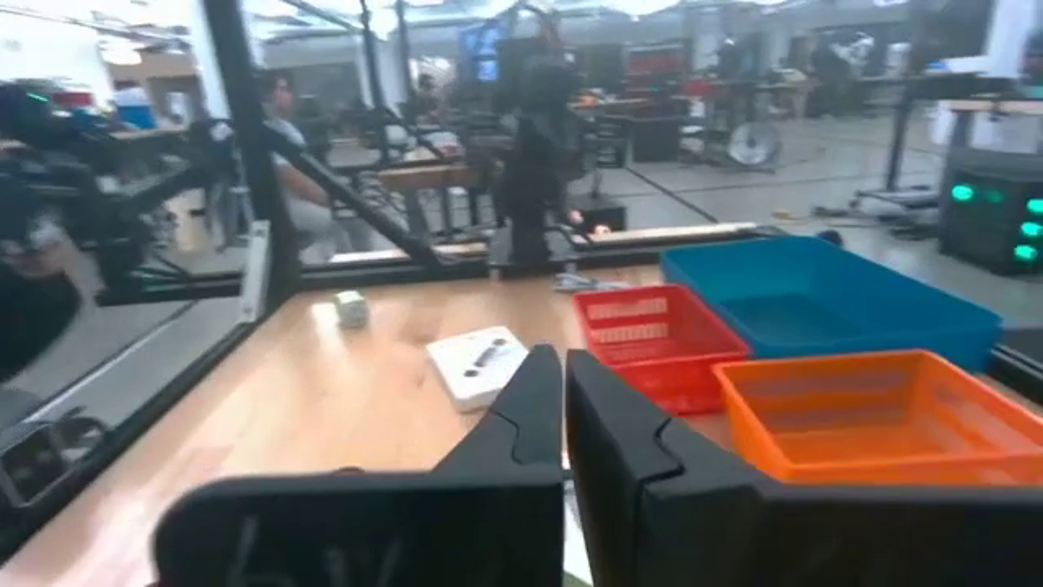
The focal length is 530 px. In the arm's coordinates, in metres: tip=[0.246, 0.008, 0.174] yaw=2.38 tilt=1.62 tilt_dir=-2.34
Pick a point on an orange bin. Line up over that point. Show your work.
Orange bin: at (874, 416)
Going straight down, the gripper lands: below the picture
Gap right in the picture: about 0.232 m
Gap up in the picture: about 0.234 m
Picture right, in the arm's axes = (cos(yaw), sin(yaw)) = (cos(2.38), sin(2.38)) = (-0.724, 0.690)
Picture up, in the arm's axes = (-sin(yaw), cos(yaw)) = (-0.690, -0.724)
Move = gap right * picture right + gap up * picture up = 0.232 * (-0.724, 0.690) + 0.234 * (-0.690, -0.724) = (-0.329, -0.009) m
New position = tip + move = (0.246, 0.008) + (-0.329, -0.009) = (-0.083, -0.001) m
Length of the move = sqrt((-0.329)^2 + (-0.009)^2) = 0.329 m
Lined up before the move (within 0.02 m)? 0.329 >= 0.02, so no
